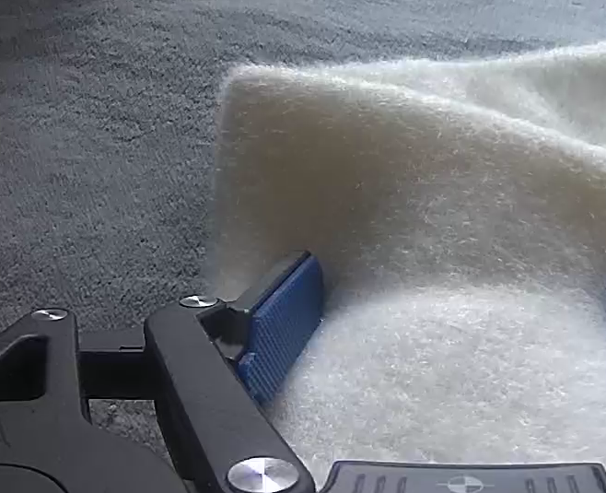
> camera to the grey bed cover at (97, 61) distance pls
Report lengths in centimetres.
26.9 centimetres
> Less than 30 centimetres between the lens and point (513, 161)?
yes
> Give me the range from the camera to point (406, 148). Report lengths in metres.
0.175 metres
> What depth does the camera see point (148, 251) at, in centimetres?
19.2 centimetres
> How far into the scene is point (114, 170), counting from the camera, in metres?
0.219 metres
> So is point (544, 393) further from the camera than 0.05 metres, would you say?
yes
